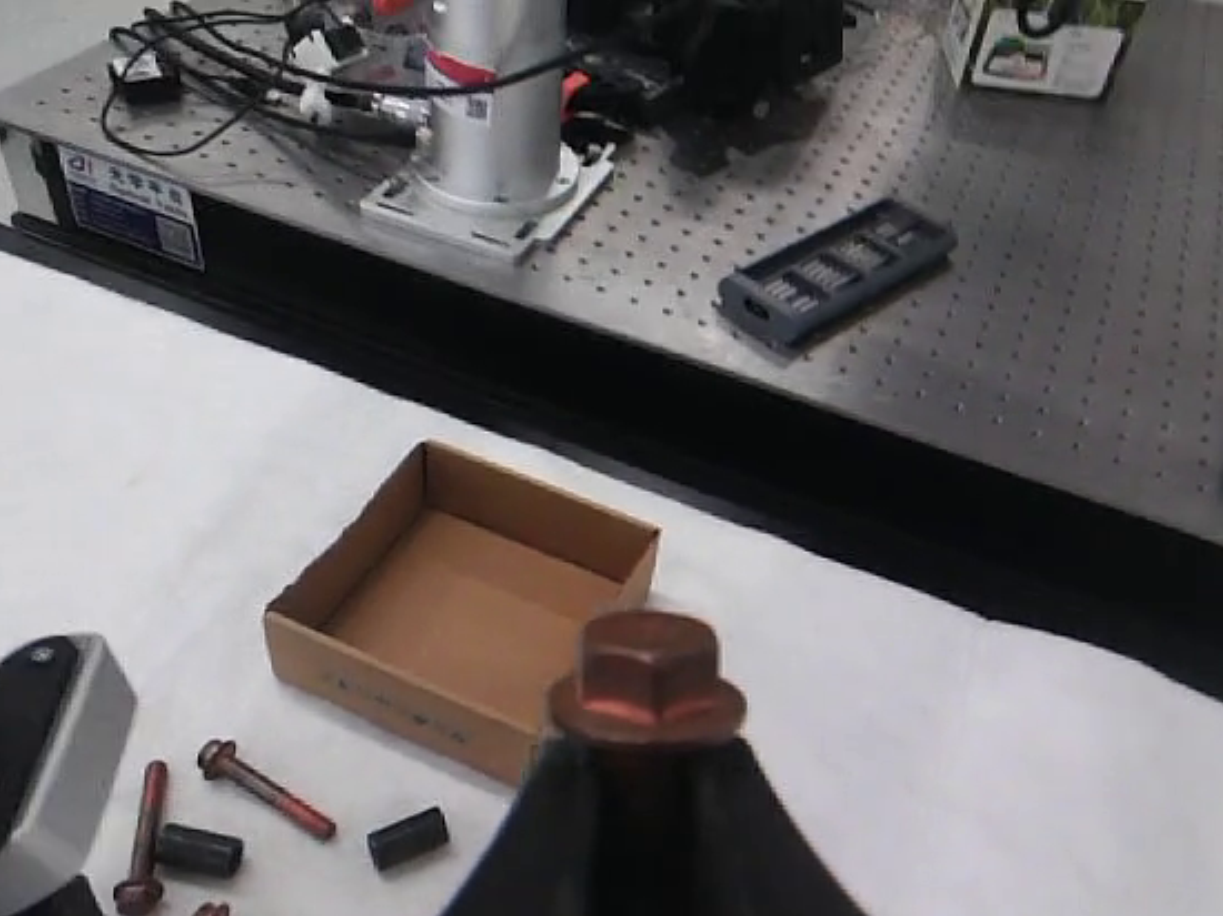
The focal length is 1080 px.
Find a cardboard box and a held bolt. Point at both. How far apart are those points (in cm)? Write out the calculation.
Cardboard box: pixel (394, 685), depth ≈ 52.6 cm
Held bolt: pixel (645, 674), depth ≈ 9.9 cm
Difference across the image ≈ 14.4 cm
Depth difference = 52.6 - 9.9 = 42.7 cm
Total distance = sqrt(difference across the image^2 + depth difference^2) = sqrt(14.4^2 + 42.7^2) = 45.1 cm
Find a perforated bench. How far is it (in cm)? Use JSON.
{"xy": [1070, 330], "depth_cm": 76.6}
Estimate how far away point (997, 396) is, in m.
0.705
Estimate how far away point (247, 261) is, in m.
0.809
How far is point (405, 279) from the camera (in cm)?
75.4
